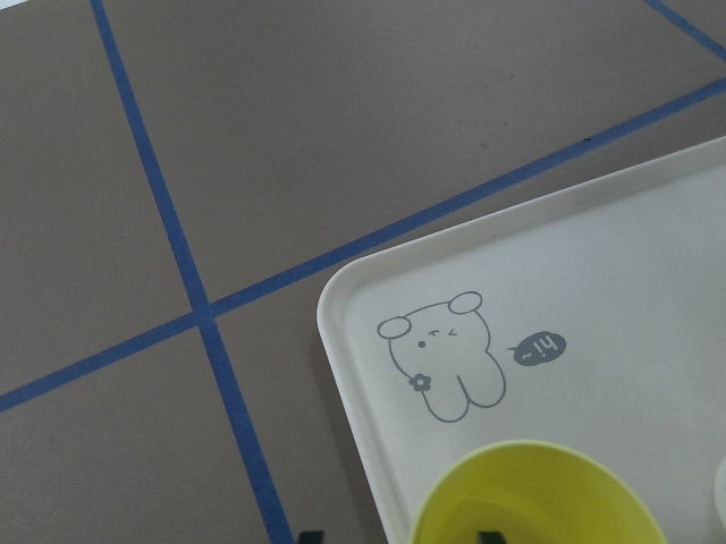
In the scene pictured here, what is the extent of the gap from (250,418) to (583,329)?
0.18 metres

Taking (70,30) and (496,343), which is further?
(70,30)

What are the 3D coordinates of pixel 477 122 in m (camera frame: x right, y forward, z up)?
(0.077, 0.361, 0.104)

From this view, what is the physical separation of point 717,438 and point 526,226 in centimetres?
14.1

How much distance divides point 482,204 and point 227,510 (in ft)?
0.72

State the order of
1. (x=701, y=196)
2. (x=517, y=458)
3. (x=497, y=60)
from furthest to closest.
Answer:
(x=497, y=60)
(x=701, y=196)
(x=517, y=458)

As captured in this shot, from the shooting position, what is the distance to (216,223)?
13.16 inches

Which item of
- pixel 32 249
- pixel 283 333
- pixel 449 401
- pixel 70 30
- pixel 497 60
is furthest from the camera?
pixel 70 30

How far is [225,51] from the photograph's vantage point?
42.6 cm

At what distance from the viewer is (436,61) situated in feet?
1.30

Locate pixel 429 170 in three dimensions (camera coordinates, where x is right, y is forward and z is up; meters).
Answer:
(0.043, 0.343, 0.068)

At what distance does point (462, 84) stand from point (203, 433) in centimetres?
29.0

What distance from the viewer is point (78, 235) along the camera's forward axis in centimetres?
33.9

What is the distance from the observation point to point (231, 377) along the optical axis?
0.28 m

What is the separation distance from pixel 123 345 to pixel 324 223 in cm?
13.5

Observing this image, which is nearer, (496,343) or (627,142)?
(496,343)

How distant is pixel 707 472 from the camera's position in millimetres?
235

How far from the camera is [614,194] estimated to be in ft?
1.04

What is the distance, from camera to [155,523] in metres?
0.24

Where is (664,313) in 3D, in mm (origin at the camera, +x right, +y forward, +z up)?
(157, 276, -20)

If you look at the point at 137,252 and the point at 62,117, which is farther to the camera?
the point at 62,117

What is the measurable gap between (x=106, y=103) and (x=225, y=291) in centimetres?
20.8

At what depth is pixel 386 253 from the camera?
0.30 meters
